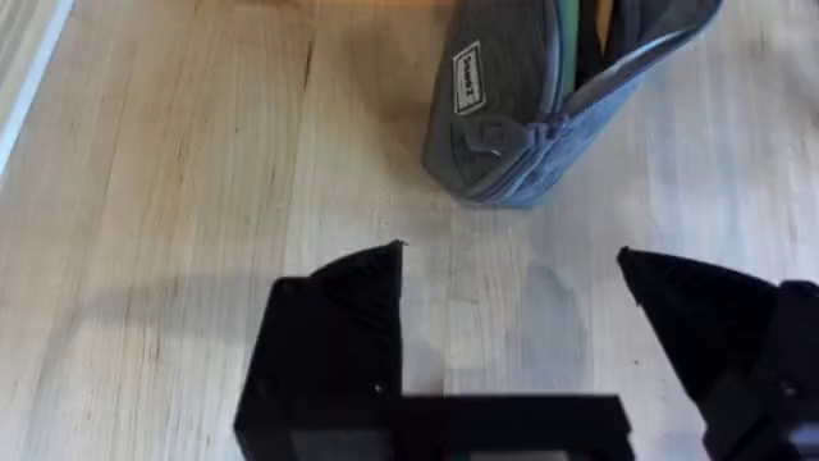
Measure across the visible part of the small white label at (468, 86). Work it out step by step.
True size ~ 3.6 cm
Endpoints: (468, 46), (469, 112)
Apparent size = sqrt((469 - 468)**2 + (112 - 46)**2) = 66 px
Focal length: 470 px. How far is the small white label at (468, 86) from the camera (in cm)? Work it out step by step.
Distance from the camera = focal length * true size / apparent size = 470 * 3.6 / 66 = 25.6 cm
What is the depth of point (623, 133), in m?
0.315
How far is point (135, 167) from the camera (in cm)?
24.3
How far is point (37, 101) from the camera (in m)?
0.240
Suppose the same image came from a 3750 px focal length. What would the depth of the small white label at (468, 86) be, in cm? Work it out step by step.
Distance from the camera = focal length * true size / apparent size = 3750 * 3.6 / 66 = 204.5 cm
